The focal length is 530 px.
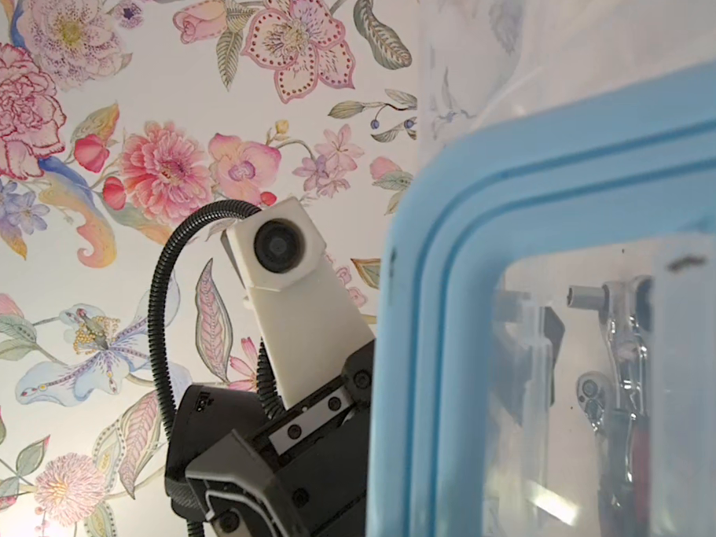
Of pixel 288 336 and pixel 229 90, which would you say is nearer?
pixel 288 336

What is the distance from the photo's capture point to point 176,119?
76.0 cm

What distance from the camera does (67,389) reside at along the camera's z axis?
79.7 centimetres

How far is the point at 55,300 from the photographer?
786mm

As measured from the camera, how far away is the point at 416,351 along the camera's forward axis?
0.083 m

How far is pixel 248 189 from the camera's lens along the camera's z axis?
0.767 m

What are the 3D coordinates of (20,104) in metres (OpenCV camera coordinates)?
(-0.444, -0.205, 0.764)

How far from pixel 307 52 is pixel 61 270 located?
0.442 metres

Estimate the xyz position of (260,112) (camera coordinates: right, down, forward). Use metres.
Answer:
(-0.130, -0.202, 0.756)

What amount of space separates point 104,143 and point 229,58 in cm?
20.1

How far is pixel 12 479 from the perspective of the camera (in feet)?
2.663

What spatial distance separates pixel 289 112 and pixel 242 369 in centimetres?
34.9

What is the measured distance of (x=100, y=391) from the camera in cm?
79.7

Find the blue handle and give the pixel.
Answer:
[418, 400]

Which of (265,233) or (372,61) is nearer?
(265,233)

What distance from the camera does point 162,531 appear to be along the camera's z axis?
0.815 meters

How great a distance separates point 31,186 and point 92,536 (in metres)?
0.475
